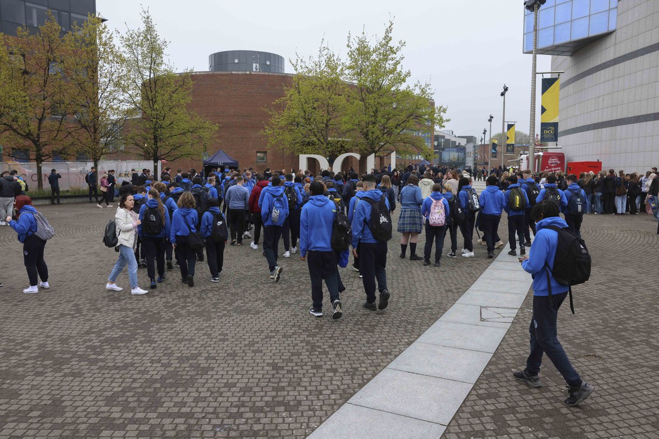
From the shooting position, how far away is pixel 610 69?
33.3 meters

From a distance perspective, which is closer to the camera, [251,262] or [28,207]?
[28,207]

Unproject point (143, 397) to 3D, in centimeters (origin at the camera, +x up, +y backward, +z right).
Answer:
(-175, -474, -183)

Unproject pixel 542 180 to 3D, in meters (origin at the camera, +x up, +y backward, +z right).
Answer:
(1.22, -15.16, 6.69)

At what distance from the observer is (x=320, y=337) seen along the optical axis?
6.43 m

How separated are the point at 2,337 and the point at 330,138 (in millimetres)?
32455

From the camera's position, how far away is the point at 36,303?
8.02 metres

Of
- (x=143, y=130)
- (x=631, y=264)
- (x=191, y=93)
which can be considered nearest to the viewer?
(x=631, y=264)

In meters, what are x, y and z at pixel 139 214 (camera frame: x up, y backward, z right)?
(0.09, -8.75, -3.45)

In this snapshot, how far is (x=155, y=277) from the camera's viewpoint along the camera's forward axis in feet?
32.2

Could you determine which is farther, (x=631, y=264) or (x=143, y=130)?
(x=143, y=130)

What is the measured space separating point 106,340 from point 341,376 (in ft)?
10.6

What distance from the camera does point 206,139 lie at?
33500mm

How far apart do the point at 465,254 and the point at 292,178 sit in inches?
250

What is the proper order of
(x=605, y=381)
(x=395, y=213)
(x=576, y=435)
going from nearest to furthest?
(x=576, y=435), (x=605, y=381), (x=395, y=213)

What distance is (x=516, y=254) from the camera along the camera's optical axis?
1209 centimetres

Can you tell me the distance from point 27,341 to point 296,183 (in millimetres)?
7537

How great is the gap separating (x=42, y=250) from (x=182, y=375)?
196 inches

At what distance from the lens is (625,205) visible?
68.6 feet

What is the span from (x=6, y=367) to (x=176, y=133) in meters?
27.1

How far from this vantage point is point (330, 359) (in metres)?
5.69

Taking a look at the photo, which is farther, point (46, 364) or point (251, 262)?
point (251, 262)

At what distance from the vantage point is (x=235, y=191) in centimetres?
1292
